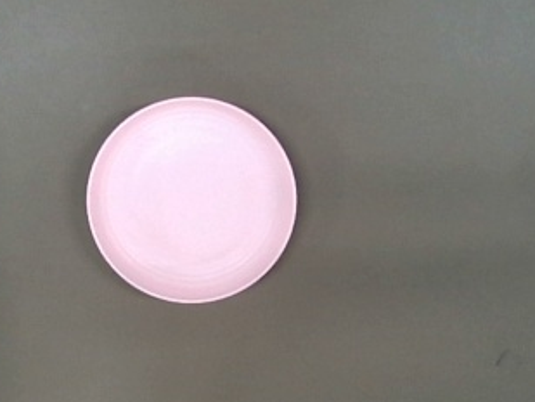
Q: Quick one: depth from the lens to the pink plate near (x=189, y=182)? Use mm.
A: 652 millimetres
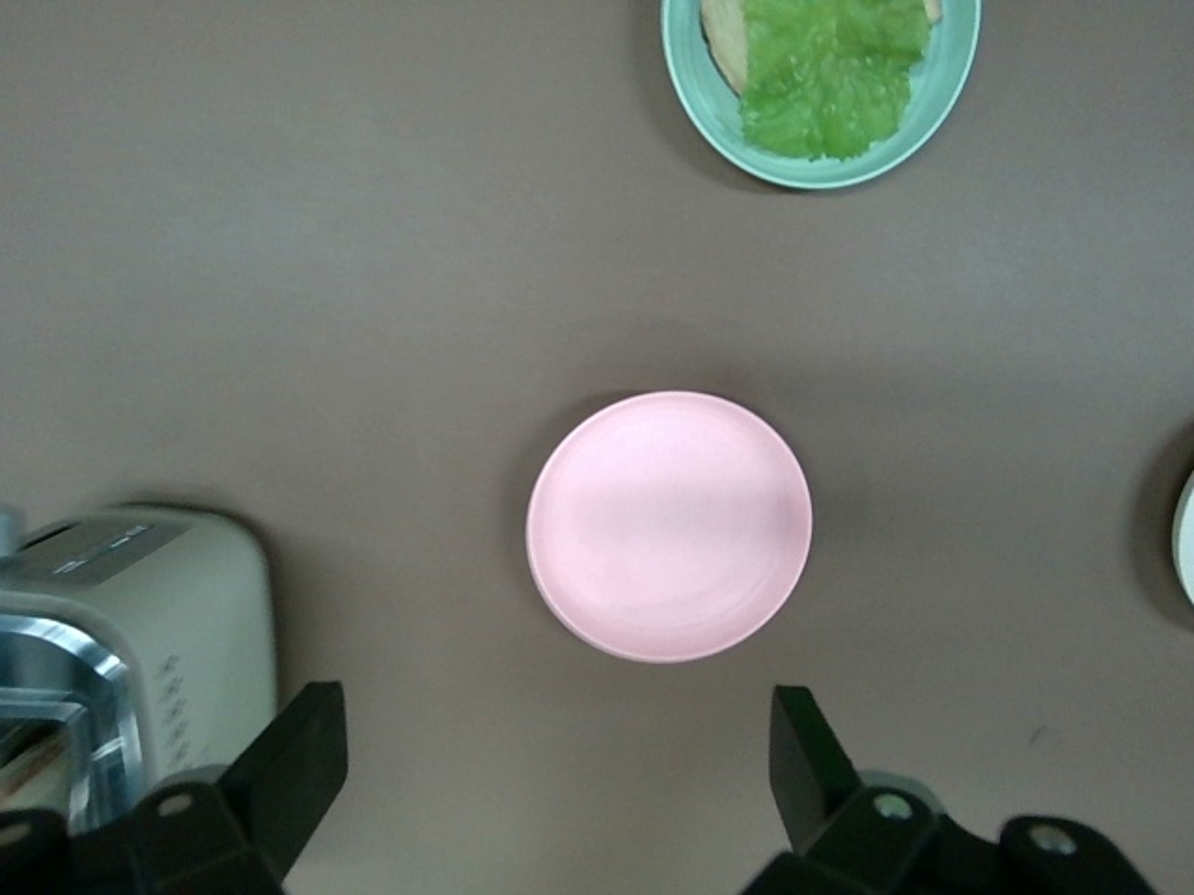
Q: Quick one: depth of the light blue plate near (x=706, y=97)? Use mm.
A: 455 millimetres
